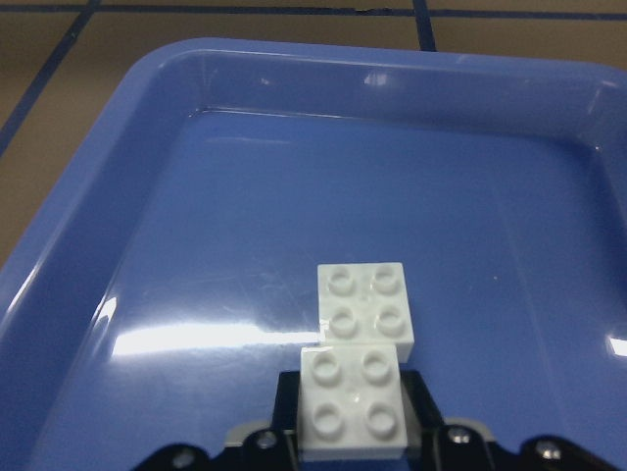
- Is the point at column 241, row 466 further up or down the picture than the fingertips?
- In the picture, the point at column 241, row 466 appears further down.
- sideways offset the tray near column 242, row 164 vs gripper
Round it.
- Around 5 cm left.
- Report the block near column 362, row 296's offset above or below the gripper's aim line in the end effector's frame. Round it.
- You'd move 4 cm up.
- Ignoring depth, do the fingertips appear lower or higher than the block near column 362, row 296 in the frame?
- The fingertips are lower in the frame.
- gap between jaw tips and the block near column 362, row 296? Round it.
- I estimate 4 cm.
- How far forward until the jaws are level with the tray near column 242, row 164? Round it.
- Approximately 8 cm.
